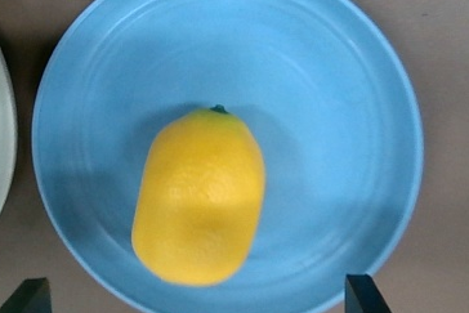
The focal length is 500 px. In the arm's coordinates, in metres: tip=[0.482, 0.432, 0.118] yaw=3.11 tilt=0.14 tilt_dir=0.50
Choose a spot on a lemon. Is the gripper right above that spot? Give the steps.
Lemon: pixel (204, 175)
Going straight down, the gripper lands at: (220, 216)
Gap right in the image: about -0.008 m
Gap up in the image: about 0.018 m
Image right, in the arm's axes = (cos(yaw), sin(yaw)) = (cos(3.11), sin(3.11)) = (-1.000, 0.032)
Image up, in the arm's axes = (-sin(yaw), cos(yaw)) = (-0.032, -1.000)
Move = gap right * image right + gap up * image up = -0.008 * (-1.000, 0.032) + 0.018 * (-0.032, -1.000) = (0.007, -0.018) m
Goal = tip + move = (0.482, 0.432) + (0.007, -0.018) = (0.489, 0.414) m
Length of the move = sqrt(0.007^2 + (-0.018)^2) = 0.019 m
Lined up (within 0.02 m)? 0.019 < 0.02, so yes
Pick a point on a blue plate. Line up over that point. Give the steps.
Blue plate: pixel (249, 36)
Going straight down, the gripper lands at: (220, 216)
Gap right in the image: about 0.010 m
Gap up in the image: about 0.075 m
Image right, in the arm's axes = (cos(yaw), sin(yaw)) = (cos(3.11), sin(3.11)) = (-1.000, 0.032)
Image up, in the arm's axes = (-sin(yaw), cos(yaw)) = (-0.032, -1.000)
Move = gap right * image right + gap up * image up = 0.010 * (-1.000, 0.032) + 0.075 * (-0.032, -1.000) = (-0.012, -0.075) m
Goal = tip + move = (0.482, 0.432) + (-0.012, -0.075) = (0.470, 0.357) m
Length of the move = sqrt((-0.012)^2 + (-0.075)^2) = 0.076 m
Lined up before the move (within 0.02 m)? 0.076 >= 0.02, so no
